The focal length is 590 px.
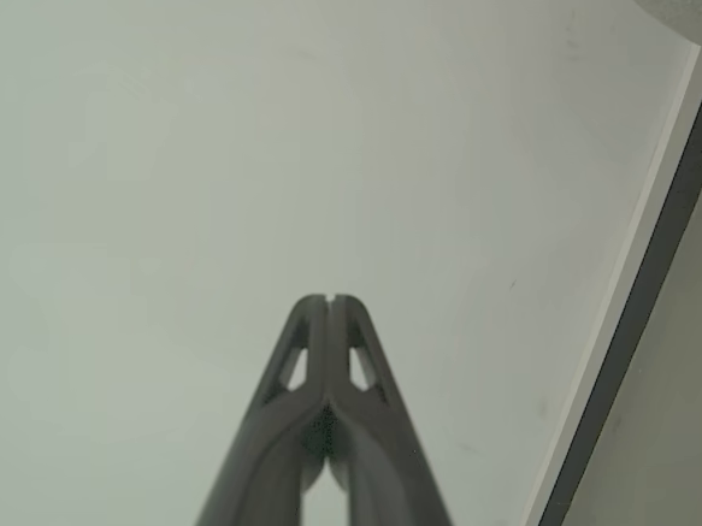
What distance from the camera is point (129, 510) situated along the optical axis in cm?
87.2

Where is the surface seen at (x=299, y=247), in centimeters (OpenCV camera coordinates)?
(-6.2, -1.9, 69.6)

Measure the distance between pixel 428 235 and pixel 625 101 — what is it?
25.9cm

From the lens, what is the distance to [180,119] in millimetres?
614

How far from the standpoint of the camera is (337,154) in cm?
64.8

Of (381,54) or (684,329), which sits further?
(684,329)

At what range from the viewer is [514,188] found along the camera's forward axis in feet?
2.253

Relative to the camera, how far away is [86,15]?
55.9 centimetres

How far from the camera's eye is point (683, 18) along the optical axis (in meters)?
0.315

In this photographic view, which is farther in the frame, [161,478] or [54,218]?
[161,478]

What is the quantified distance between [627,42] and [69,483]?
0.916m

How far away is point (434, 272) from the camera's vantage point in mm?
730

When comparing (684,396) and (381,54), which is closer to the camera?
(381,54)

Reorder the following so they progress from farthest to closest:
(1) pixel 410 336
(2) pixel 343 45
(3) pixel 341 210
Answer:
(1) pixel 410 336 > (3) pixel 341 210 > (2) pixel 343 45

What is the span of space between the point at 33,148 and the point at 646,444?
830 mm

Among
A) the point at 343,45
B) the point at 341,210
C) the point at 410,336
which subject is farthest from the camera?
the point at 410,336

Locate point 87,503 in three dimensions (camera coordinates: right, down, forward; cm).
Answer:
(-39.4, 35.9, 85.7)

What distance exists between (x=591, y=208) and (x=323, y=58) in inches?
14.30

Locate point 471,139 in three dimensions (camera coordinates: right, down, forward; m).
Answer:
(0.132, -0.137, 0.655)

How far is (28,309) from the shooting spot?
27.53 inches

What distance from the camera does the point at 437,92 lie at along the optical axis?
2.057ft

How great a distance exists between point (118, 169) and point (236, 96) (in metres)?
0.152

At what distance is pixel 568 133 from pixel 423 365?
0.344 meters
